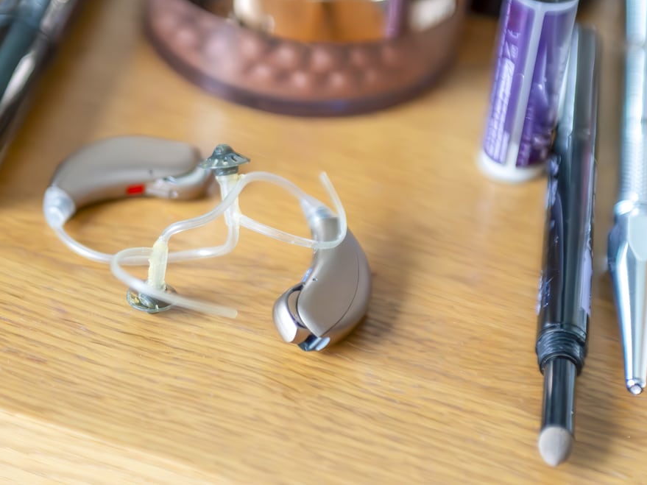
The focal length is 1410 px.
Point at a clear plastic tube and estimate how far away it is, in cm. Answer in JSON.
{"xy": [232, 238], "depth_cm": 34.5}
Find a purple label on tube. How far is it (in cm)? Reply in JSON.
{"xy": [528, 80], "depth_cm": 35.1}
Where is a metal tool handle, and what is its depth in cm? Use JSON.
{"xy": [643, 88], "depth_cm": 37.8}
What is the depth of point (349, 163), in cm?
37.6
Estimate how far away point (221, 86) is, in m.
0.389
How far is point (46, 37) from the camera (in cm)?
38.2
